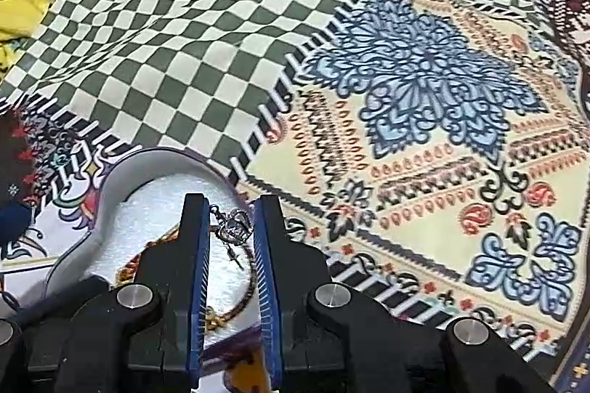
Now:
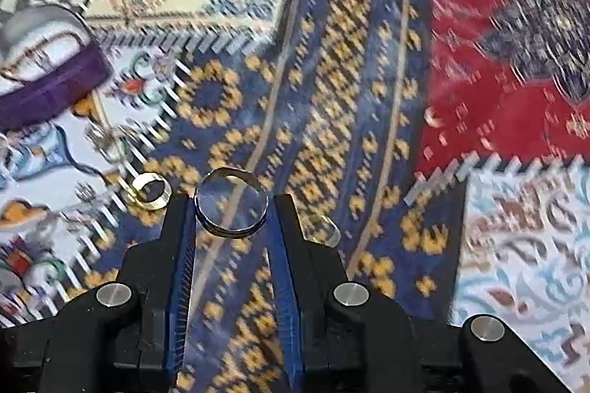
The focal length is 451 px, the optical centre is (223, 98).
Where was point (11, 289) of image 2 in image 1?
out of view
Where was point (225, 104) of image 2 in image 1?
out of view
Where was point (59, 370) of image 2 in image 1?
on the gripper
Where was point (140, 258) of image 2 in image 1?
on the gripper
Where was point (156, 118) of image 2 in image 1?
out of view
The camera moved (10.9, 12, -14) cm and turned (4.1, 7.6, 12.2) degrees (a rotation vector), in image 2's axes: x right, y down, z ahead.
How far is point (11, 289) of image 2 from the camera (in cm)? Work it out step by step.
Same point in image 1: out of view, so can't triangulate
Depth ≈ 20.0 cm
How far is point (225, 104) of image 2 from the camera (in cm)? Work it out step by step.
Same point in image 1: out of view, so can't triangulate
Depth ≈ 27.1 cm
